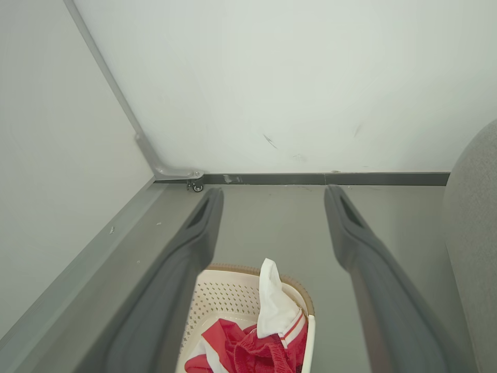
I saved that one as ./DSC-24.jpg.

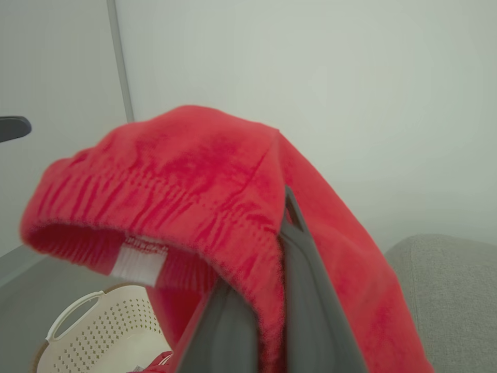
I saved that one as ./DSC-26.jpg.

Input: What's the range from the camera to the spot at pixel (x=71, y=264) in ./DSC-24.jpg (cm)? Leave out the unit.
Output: 74.8
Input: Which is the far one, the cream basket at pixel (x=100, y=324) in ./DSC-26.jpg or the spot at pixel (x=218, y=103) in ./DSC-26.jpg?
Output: spot at pixel (x=218, y=103) in ./DSC-26.jpg
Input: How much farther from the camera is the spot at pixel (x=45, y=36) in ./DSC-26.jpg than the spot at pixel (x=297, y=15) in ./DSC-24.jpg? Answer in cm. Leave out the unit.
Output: 10.5
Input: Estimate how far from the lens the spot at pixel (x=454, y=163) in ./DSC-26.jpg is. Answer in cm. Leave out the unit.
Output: 60.1
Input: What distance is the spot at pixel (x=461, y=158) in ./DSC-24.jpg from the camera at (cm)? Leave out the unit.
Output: 42.0
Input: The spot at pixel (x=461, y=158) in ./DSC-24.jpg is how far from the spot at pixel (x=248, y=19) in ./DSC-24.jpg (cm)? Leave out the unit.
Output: 55.4
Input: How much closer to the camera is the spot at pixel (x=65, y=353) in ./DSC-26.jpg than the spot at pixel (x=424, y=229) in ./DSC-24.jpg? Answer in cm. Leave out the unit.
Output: 13.1
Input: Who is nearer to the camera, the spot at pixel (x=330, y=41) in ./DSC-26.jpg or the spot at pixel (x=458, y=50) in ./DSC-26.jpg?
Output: spot at pixel (x=458, y=50) in ./DSC-26.jpg
